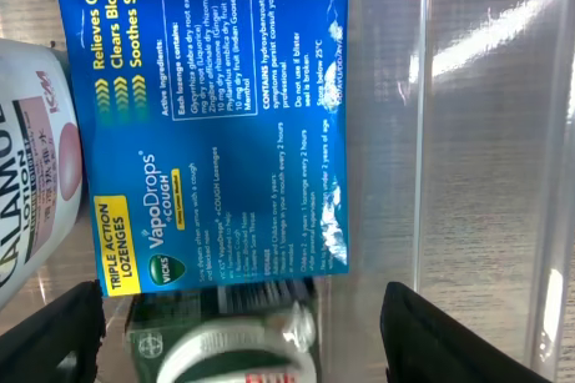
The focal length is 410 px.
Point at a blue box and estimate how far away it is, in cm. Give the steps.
Position in the image: (207, 28)
Endpoints: (79, 124), (345, 97)
Span in the image = sqrt((345 - 79)^2 + (124 - 97)^2) = 267 px
Real span ≈ 7.6 cm
Depth = focal length * real span / span in the image = 410 * 7.6 / 267 = 11.7 cm
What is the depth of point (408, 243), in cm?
16.7
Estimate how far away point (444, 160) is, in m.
0.160
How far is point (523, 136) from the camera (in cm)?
16.1
